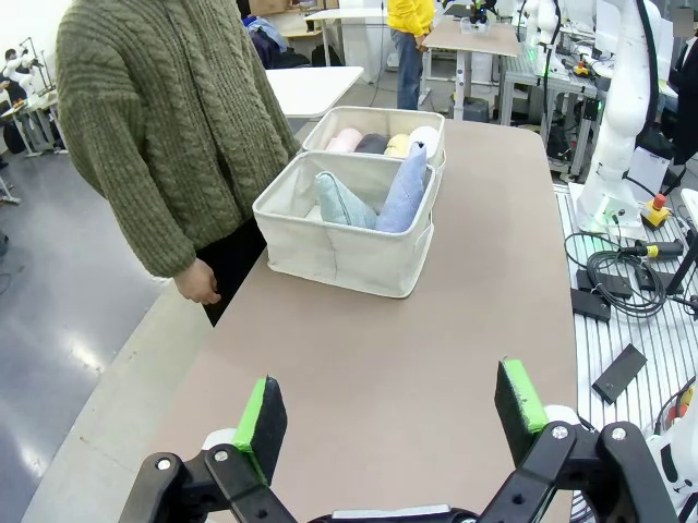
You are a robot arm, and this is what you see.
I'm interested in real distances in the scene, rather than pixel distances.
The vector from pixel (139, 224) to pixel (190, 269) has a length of 0.122 m.
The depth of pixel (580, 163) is 2.320 m.
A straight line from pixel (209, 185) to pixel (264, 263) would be 0.183 m long.
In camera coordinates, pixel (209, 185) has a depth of 0.671 m.
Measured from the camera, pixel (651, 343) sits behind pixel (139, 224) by 0.122 m.
